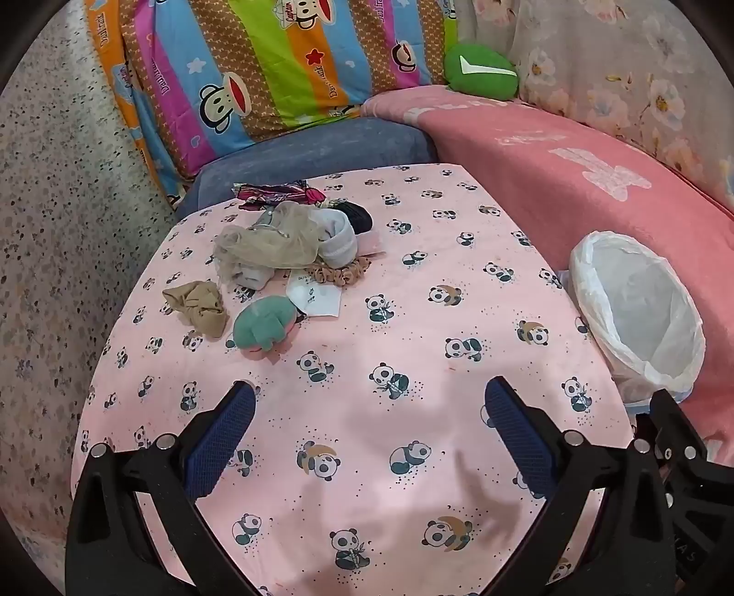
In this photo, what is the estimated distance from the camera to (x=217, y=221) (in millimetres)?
501

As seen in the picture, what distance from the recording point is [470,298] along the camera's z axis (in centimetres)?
28.8

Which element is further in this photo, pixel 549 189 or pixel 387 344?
pixel 549 189

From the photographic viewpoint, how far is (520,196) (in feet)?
1.725

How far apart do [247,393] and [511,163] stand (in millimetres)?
631

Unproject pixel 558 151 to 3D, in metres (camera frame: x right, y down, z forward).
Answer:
(0.439, -0.338, 0.474)

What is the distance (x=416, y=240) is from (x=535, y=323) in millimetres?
188

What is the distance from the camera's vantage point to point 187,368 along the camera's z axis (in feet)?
0.886

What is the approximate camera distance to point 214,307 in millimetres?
283

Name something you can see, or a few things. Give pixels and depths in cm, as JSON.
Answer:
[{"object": "grey sock", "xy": [340, 239], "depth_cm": 29.5}, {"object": "striped cartoon quilt", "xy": [257, 74], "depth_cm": 68.7}, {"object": "scrunchie", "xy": [340, 273], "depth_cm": 30.7}, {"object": "shiny purple wrapper", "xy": [271, 193], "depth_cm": 37.4}, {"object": "pink panda tablecloth", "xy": [367, 436], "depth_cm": 20.8}, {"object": "green-and-pink cloth ball", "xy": [264, 323], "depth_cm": 25.6}]

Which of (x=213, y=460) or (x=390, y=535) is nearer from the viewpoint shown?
(x=213, y=460)

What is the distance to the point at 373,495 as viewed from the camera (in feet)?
0.570

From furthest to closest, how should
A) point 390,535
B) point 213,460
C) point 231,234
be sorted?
point 231,234
point 390,535
point 213,460

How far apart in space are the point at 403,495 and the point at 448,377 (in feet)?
0.357

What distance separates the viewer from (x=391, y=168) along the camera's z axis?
0.543 metres

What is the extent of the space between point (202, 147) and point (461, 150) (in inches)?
33.74

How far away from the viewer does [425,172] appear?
0.519 meters

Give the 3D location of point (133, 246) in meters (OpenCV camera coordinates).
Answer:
(-0.720, -0.158, 0.636)
